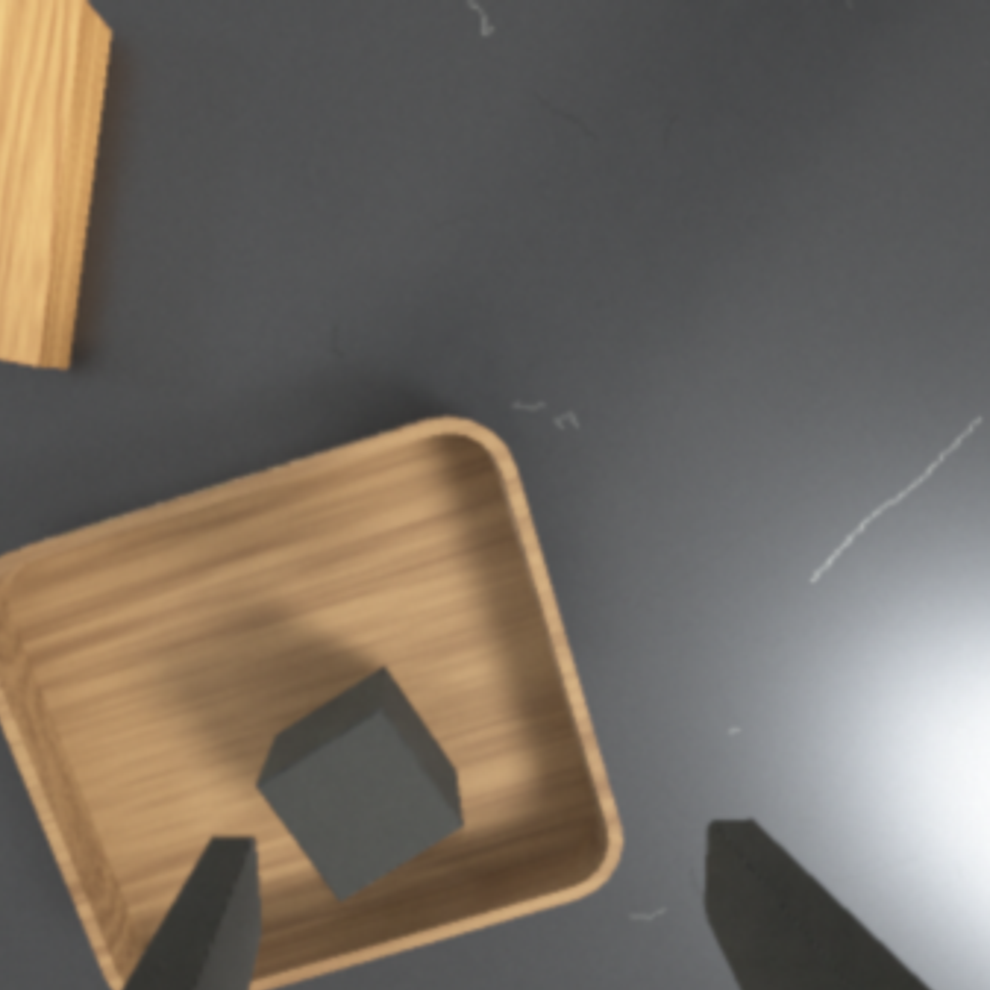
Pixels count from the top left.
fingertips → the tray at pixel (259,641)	0.085 m
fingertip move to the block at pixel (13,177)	Left: 0.084 m, up: 0.108 m, forward: 0.062 m
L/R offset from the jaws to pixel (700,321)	Right: 0.051 m
